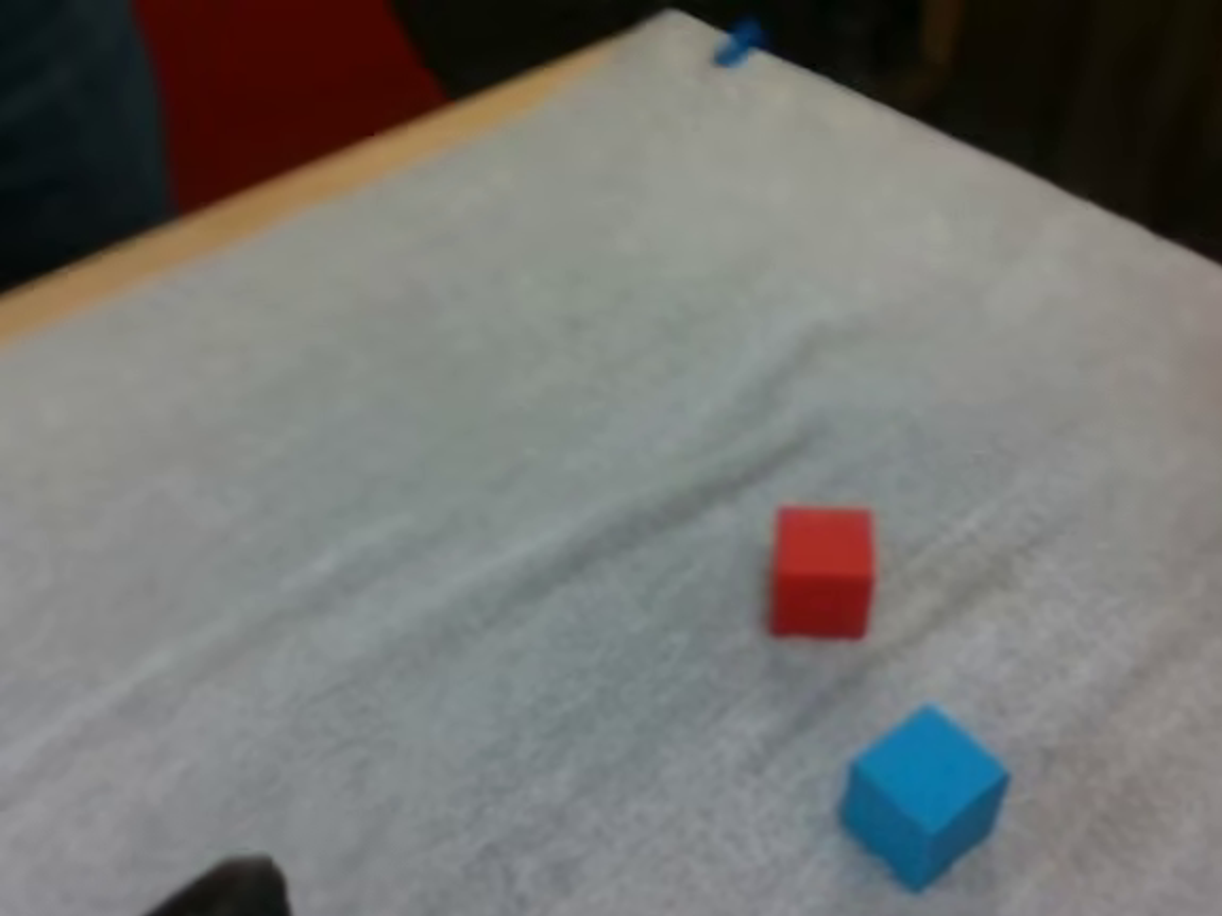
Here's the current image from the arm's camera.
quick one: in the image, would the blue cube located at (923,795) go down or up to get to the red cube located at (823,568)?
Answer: Up.
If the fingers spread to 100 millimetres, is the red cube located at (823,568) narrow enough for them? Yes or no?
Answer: Yes.
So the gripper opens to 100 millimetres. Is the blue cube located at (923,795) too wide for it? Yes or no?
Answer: No.
